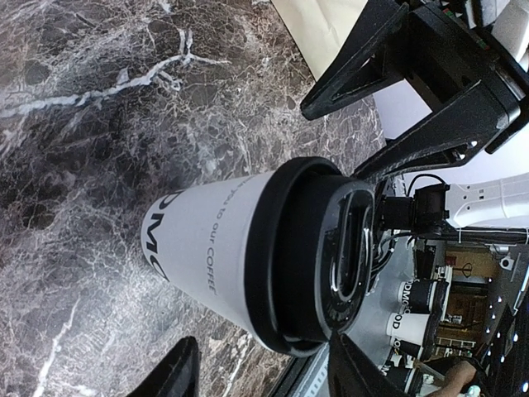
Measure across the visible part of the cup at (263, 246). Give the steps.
Real size ≈ 7.9 cm
Endpoints: (219, 313), (323, 159)
Apparent size = sqrt((323 - 219)^2 + (313 - 159)^2) = 186 px
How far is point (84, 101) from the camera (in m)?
0.14
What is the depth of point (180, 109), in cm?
19.8
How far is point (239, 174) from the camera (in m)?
0.24
